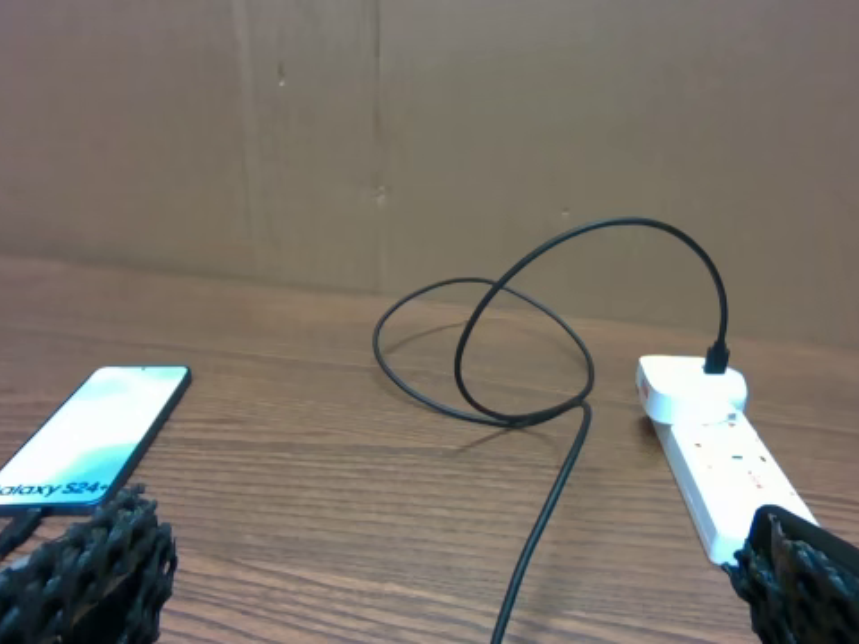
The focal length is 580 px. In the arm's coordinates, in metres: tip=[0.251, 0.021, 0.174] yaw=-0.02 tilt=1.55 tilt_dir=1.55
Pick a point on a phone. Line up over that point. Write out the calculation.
Phone: pixel (70, 466)
Where the gripper would land: below the image
Offset right in the image ~ -0.238 m
Offset up in the image ~ 0.212 m
Image right, in the arm's axes = (cos(yaw), sin(yaw)) = (cos(-0.02), sin(-0.02)) = (1.000, -0.020)
Image up, in the arm's axes = (-sin(yaw), cos(yaw)) = (0.020, 1.000)
Move = offset right * image right + offset up * image up = -0.238 * (1.000, -0.020) + 0.212 * (0.020, 1.000) = (-0.234, 0.217) m
New position = tip + move = (0.251, 0.021) + (-0.234, 0.217) = (0.017, 0.238) m
Length of the move = sqrt((-0.234)**2 + 0.217**2) = 0.319 m
Lined up already (within 0.02 m)? 0.319 >= 0.02, so no
